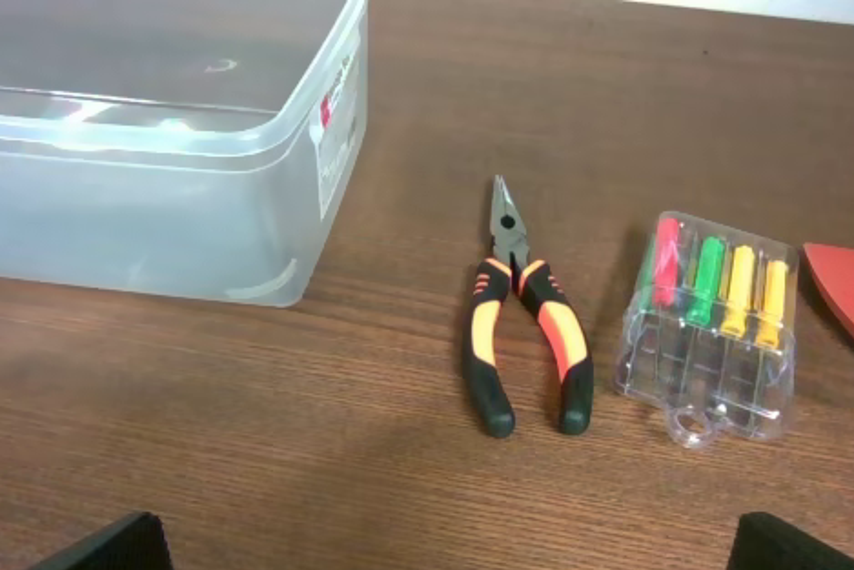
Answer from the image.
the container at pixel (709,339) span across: 0.07 m
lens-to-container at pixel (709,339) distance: 0.26 m
